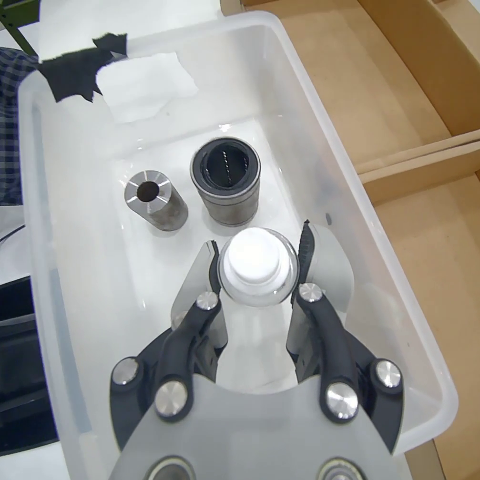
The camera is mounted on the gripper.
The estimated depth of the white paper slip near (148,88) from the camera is 18.8cm.
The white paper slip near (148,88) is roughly 4.6cm across.
